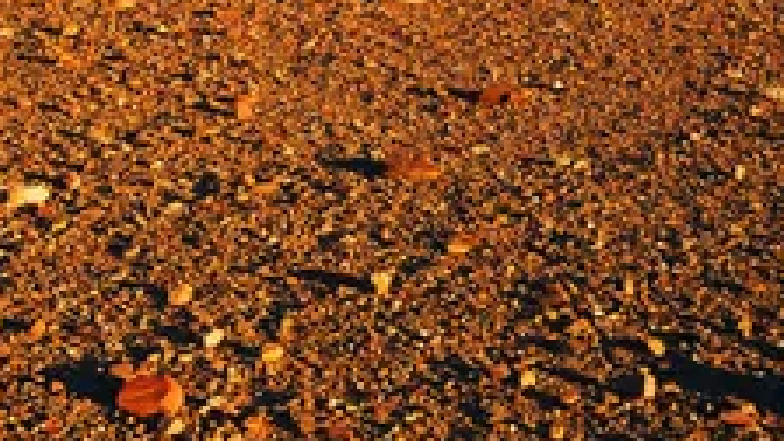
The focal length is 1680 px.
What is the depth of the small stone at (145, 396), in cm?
355.3
